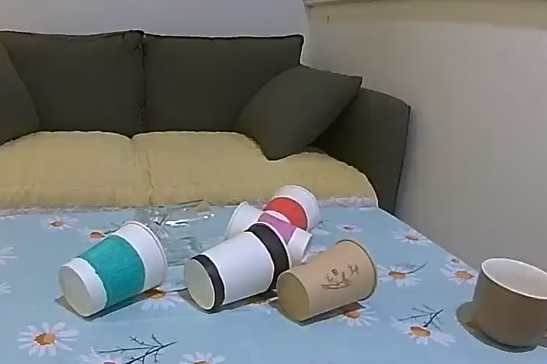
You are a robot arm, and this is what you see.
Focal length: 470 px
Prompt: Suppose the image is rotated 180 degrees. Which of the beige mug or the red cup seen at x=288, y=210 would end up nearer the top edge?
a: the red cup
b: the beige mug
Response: b

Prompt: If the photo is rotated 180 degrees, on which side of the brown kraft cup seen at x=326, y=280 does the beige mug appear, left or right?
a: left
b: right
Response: a

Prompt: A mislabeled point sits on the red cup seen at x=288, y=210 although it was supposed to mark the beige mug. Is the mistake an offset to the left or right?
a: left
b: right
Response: a

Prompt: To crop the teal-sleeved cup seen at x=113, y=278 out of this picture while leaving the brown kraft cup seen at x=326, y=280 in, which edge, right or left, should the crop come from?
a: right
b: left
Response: b

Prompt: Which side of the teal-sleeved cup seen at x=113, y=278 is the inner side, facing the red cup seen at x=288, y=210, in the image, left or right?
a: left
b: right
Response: b

